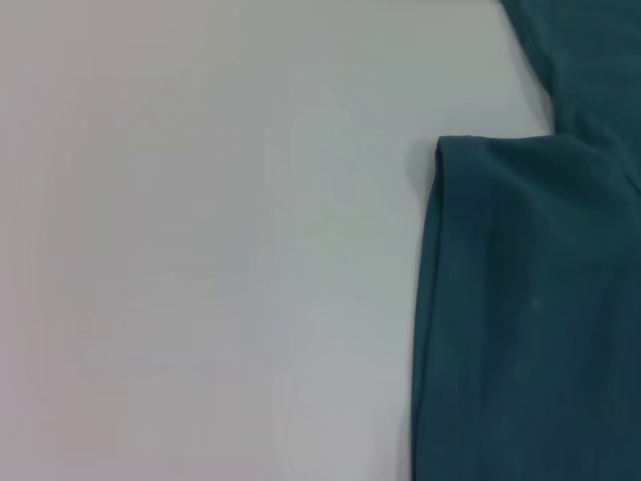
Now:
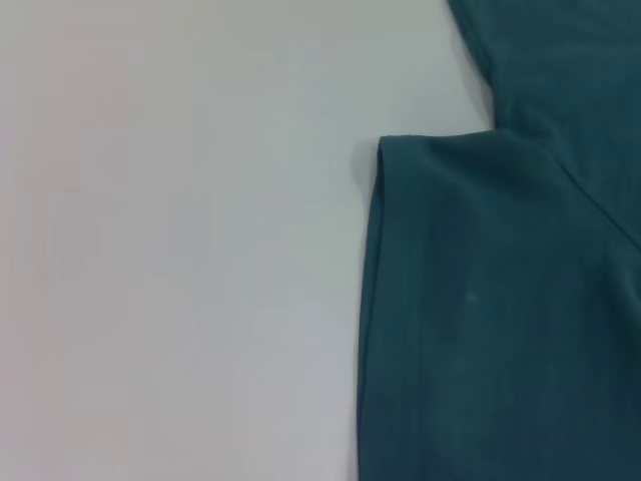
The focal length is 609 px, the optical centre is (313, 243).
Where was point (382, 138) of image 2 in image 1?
[441, 138]
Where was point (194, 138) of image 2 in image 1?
[249, 134]
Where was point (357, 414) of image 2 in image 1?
[415, 419]
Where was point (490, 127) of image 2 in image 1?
[550, 132]
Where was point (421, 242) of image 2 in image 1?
[482, 244]
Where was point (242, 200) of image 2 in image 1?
[297, 197]
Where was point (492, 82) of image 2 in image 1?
[552, 89]
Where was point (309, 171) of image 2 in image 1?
[365, 170]
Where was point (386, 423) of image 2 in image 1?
[446, 430]
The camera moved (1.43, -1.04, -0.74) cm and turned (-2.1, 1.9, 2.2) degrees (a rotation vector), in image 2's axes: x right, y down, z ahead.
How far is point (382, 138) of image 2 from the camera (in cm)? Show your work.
Match in image 1: (441, 138)
Lens distortion: small
Without the rotation = (441, 138) rotated by (2.1, -1.9, -2.2) degrees = (416, 111)
Shift in x = 416 - 382 = 34 px
Pixels from centre = 416 - 313 = 103 px
Depth = (focal length * move right - pixels from centre * move ahead) / shift = (609 * 1.43 - 103 * (-0.74)) / 34 = (870.87 - (-76.22)) / 34 = 947.09 / 34 = 27.9 cm
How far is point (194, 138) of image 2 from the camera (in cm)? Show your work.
Match in image 1: (249, 134)
Lens distortion: small
Without the rotation = (249, 134) rotated by (2.1, -1.9, -2.2) degrees = (223, 113)
Shift in x = 223 - 194 = 29 px
Pixels from centre = 223 - 313 = -90 px
Depth = (focal length * move right - pixels from centre * move ahead) / shift = (609 * 1.43 - (-90) * (-0.74)) / 29 = (870.87 - 66.6) / 29 = 804.27 / 29 = 27.7 cm
